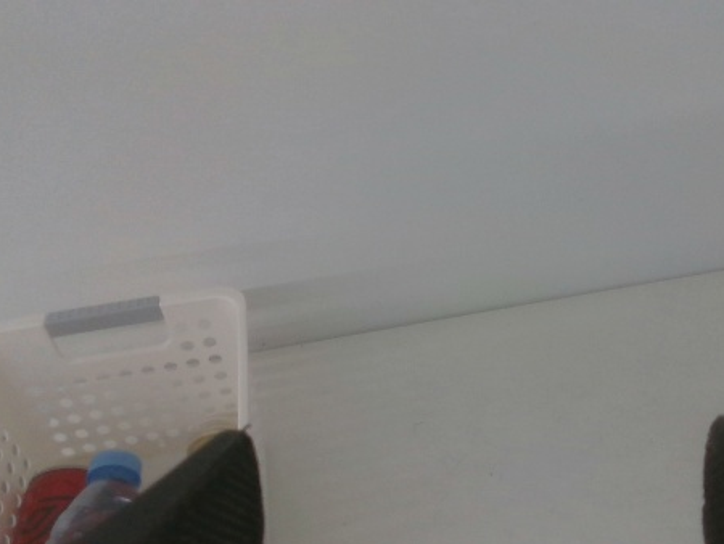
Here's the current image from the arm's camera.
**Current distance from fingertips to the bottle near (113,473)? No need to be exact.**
42 cm

